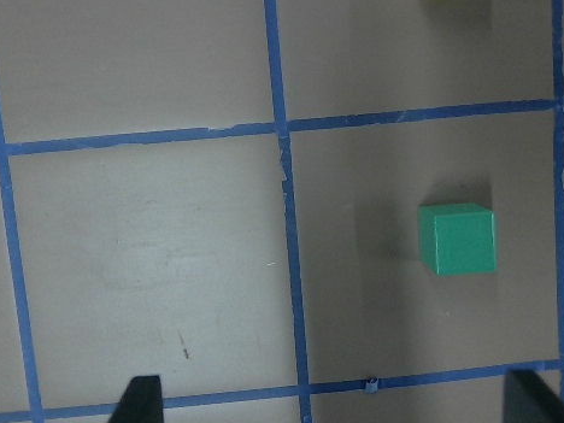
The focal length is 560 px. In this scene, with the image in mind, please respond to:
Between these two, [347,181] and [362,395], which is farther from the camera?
[362,395]

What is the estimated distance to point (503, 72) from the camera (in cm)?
47.2

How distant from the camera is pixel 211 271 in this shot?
1.625 ft

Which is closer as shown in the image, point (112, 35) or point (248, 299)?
point (112, 35)

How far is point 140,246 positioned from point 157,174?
6.5 centimetres

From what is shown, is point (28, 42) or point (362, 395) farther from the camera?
point (362, 395)

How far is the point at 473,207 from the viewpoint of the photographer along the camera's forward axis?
0.463 meters

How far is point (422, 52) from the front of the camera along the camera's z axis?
0.467 meters

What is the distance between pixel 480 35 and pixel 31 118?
387 millimetres

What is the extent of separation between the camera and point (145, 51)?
46.1 cm

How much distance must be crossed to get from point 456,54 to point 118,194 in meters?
0.313

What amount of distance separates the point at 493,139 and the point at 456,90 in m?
0.054

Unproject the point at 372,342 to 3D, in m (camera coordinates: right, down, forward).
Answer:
(0.082, 0.118, 0.510)

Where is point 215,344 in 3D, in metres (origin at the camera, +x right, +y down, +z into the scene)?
(-0.060, 0.118, 0.507)

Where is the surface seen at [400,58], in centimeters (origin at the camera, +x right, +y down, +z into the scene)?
(10.1, -13.0, 46.8)

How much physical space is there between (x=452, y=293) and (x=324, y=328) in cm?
11.9

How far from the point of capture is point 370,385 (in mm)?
516

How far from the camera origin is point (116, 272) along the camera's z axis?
1.619ft

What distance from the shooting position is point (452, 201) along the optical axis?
1.607 feet

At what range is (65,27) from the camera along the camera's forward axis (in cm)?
45.6

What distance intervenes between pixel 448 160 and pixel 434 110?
0.046 metres
